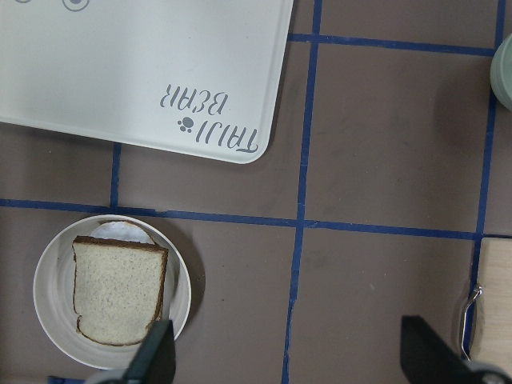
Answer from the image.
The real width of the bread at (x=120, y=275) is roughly 10.5 cm.
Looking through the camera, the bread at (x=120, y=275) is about 44.7 cm away.
